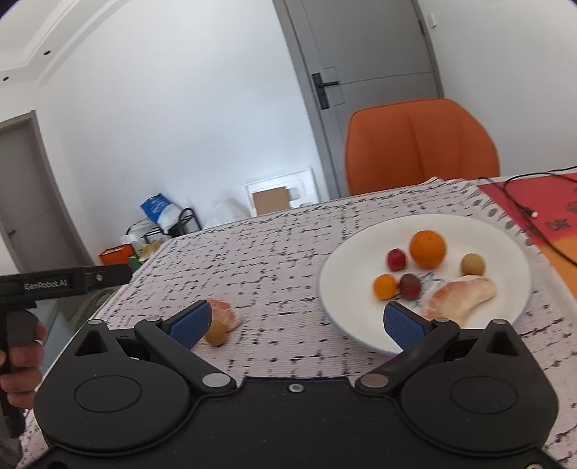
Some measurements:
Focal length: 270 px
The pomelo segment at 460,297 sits 19 cm from the camera.
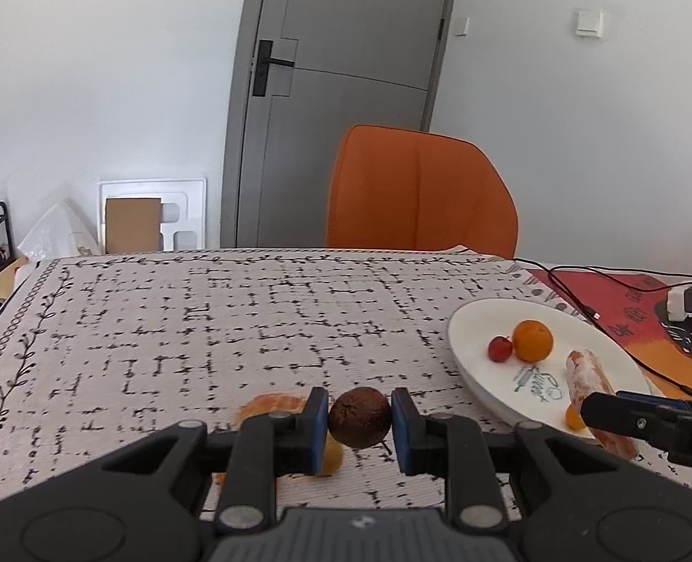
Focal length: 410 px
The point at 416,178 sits 85 cm from the camera.
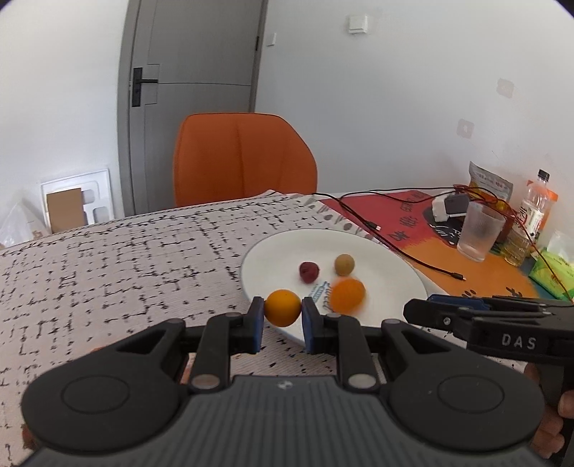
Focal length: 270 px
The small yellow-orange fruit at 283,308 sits 13 cm from the camera.
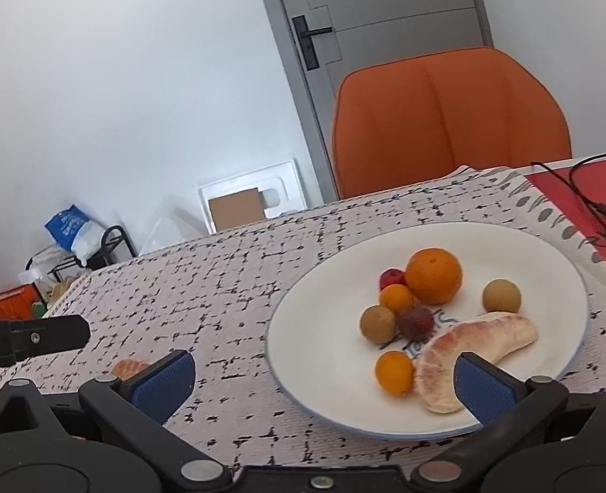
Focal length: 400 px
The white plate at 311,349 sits 26 cm from the camera.
